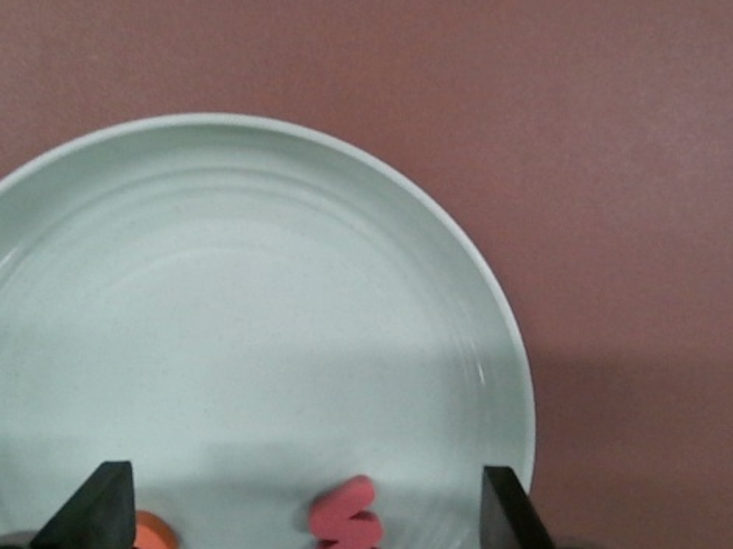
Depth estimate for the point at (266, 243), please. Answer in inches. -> 7.9in
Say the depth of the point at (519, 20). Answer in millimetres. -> 208mm
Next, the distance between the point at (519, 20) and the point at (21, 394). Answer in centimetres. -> 21.0cm
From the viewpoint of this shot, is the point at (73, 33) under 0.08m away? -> No
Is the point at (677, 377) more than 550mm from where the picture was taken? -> No
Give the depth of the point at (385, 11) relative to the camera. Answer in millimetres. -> 203mm
